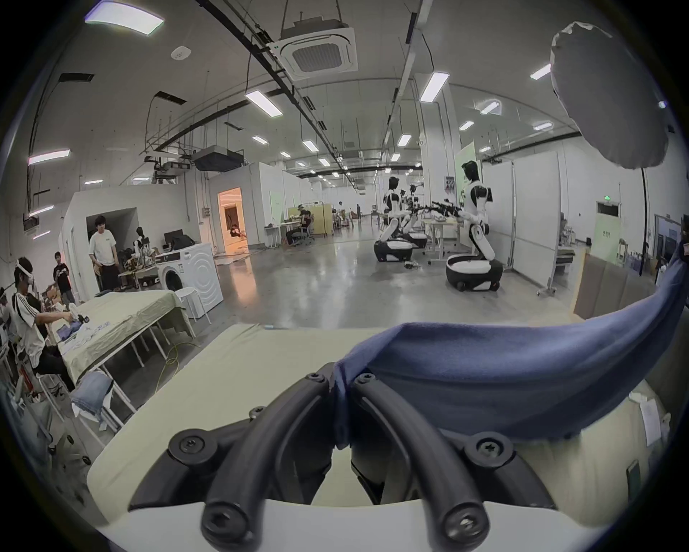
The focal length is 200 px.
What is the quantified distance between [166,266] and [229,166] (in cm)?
562.8

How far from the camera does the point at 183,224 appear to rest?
18.294ft

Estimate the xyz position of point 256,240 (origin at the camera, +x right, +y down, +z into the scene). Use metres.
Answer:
(-3.108, -1.300, 6.699)

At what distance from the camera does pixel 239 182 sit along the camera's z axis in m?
6.060

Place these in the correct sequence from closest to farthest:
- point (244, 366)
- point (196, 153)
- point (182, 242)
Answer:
point (244, 366)
point (182, 242)
point (196, 153)

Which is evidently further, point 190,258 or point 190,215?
point 190,215

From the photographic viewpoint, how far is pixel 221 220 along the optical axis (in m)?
6.551

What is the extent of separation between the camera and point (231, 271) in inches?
166.19

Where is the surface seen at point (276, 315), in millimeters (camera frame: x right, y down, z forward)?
(-753, 418, 2128)

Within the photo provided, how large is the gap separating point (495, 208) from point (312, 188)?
6.166m

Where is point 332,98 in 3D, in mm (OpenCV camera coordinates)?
(-421, -5861, 5017)

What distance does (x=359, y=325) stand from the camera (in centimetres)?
182.9

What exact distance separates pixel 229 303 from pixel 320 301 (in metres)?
1.287

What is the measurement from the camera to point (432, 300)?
6.928 feet

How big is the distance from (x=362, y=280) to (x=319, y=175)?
5.618m

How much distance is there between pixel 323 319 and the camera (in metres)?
1.990

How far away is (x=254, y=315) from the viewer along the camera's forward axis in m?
2.149

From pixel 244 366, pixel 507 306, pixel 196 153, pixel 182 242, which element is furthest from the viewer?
pixel 196 153

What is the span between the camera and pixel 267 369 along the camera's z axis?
2.203 ft

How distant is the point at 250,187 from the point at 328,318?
621.4 cm

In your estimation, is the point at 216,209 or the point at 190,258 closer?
the point at 190,258

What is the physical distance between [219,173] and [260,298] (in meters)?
6.395

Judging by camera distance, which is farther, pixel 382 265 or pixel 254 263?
pixel 254 263
